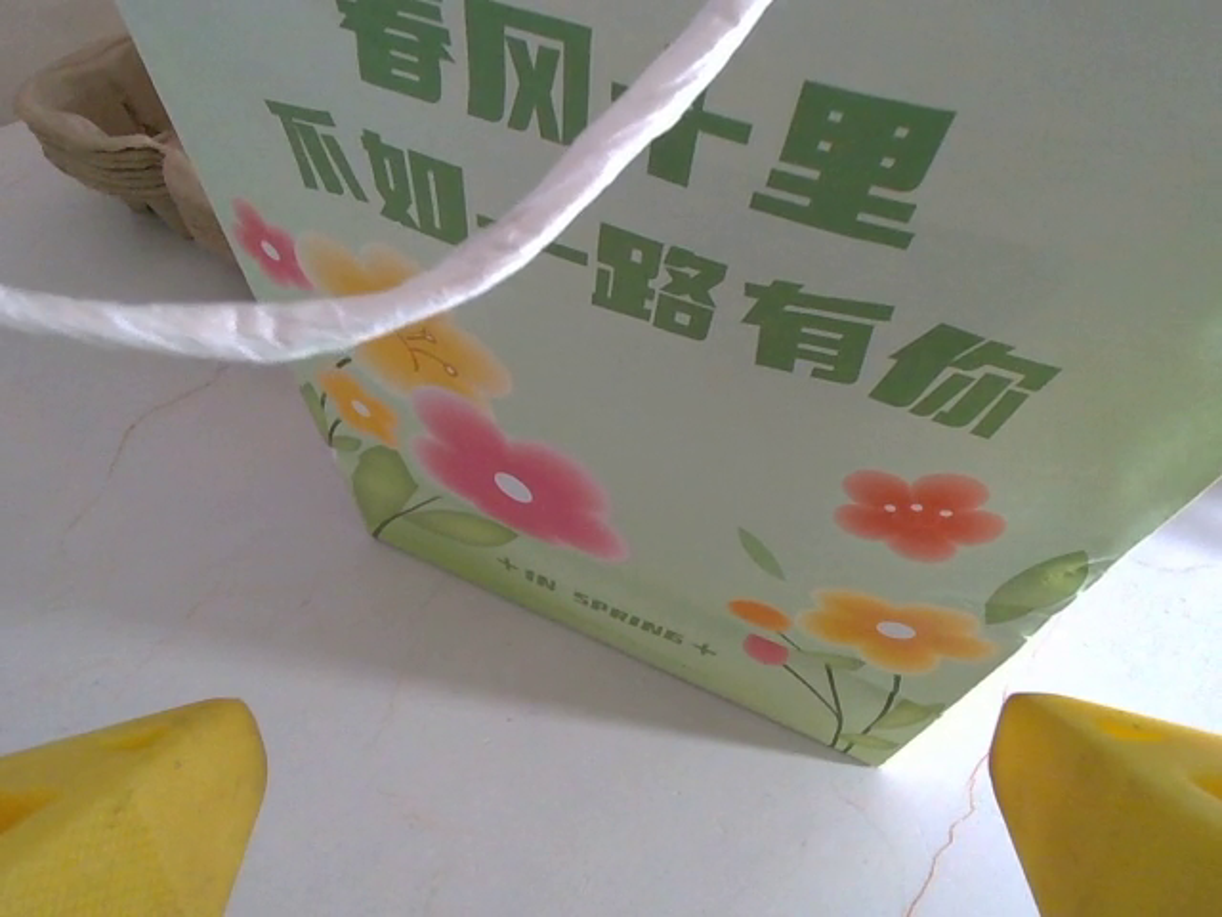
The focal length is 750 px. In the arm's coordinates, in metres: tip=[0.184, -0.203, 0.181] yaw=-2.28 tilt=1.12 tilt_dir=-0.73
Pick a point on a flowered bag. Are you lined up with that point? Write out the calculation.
Flowered bag: pixel (764, 287)
Going straight down, the gripper lands at: (604, 916)
Error right in the picture ≈ 0.022 m
Error up in the picture ≈ 0.059 m
Picture right, in the arm's axes = (cos(yaw), sin(yaw)) = (cos(-2.28), sin(-2.28)) = (-0.651, -0.759)
Picture up, in the arm's axes = (-sin(yaw), cos(yaw)) = (0.759, -0.651)
Move = error right × picture right + error up × picture up = 0.022 × (-0.651, -0.759) + 0.059 × (0.759, -0.651) = (0.030, -0.055) m
Goal = tip + move = (0.184, -0.203) + (0.030, -0.055) = (0.214, -0.258) m
Distance to move = √(0.030² + (-0.055)²) = 0.063 m
Lined up (within 0.02 m)? 0.063 ≥ 0.02, so no
